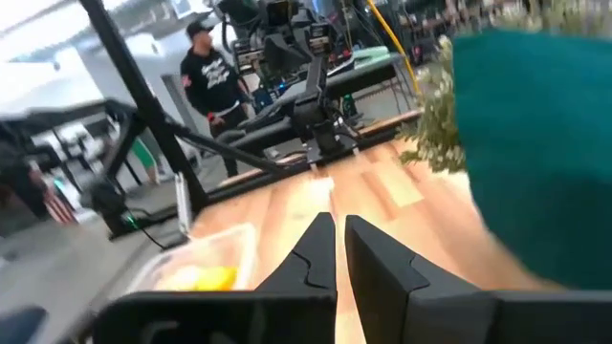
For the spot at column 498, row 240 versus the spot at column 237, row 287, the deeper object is the spot at column 237, row 287.
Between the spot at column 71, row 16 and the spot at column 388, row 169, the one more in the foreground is the spot at column 388, row 169.
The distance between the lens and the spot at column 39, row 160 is 0.632 meters.
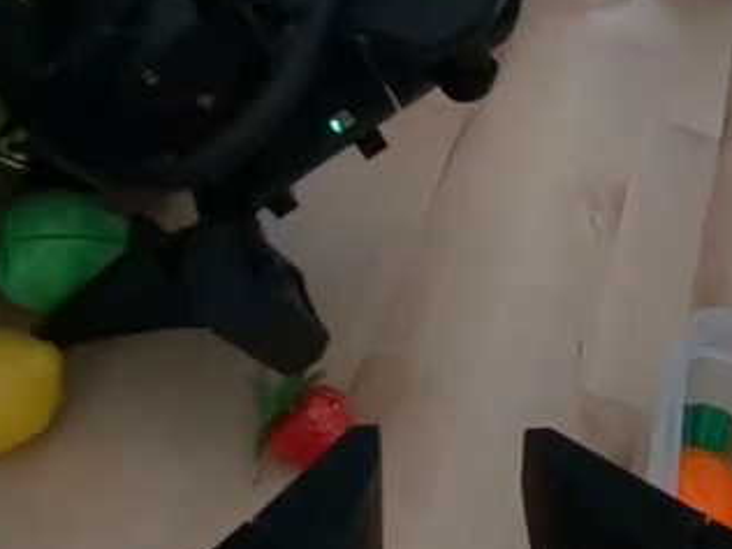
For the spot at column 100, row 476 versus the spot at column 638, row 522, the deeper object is the spot at column 100, row 476.
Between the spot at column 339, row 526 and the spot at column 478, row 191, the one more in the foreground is the spot at column 339, row 526.
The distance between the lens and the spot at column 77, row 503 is 0.274 meters.
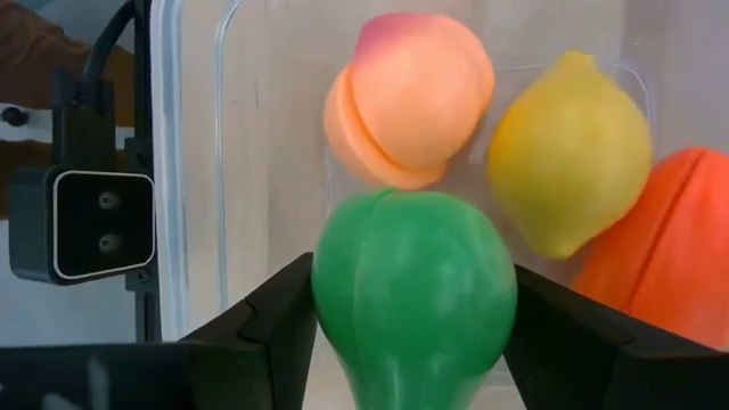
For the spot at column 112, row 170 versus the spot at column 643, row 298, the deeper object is the spot at column 112, row 170.
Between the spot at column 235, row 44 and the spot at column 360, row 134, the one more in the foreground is the spot at column 360, row 134.
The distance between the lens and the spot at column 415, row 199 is 0.077 meters.
